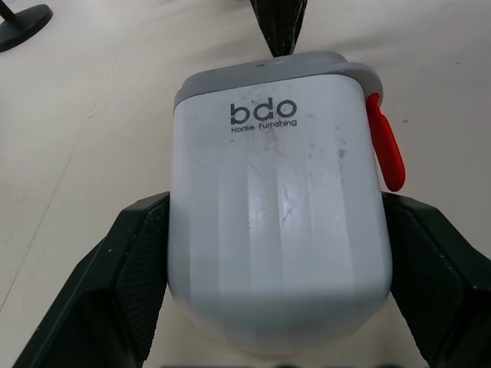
How broad is the soap case? [m]
0.058 m
What is the length of the soap case at its widest or tallest, whichever is longer? [m]
0.084 m
Work out how far the soap case is from the camera's viewpoint. [m]
0.076 m
